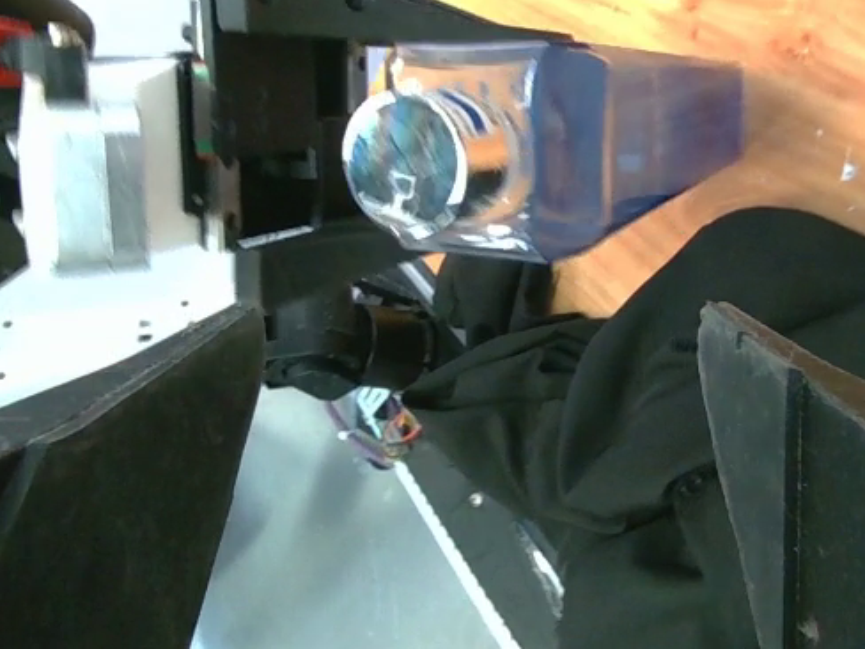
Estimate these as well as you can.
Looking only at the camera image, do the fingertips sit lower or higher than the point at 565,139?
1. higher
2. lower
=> 2
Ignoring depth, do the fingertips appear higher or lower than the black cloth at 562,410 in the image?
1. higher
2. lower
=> 1
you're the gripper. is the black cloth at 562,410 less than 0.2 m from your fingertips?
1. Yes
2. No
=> 2
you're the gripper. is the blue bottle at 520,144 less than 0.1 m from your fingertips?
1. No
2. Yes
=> 2
